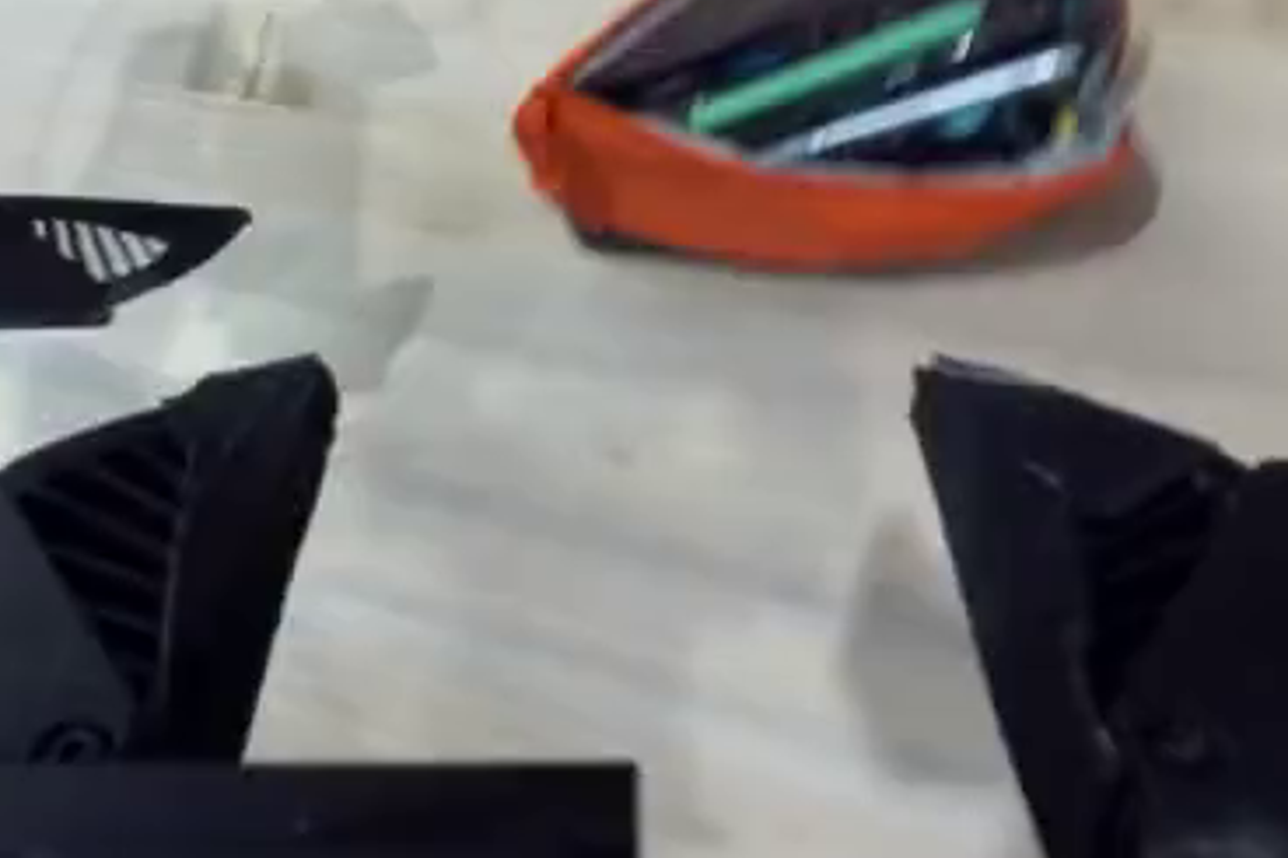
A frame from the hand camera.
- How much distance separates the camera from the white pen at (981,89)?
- 17.6 inches
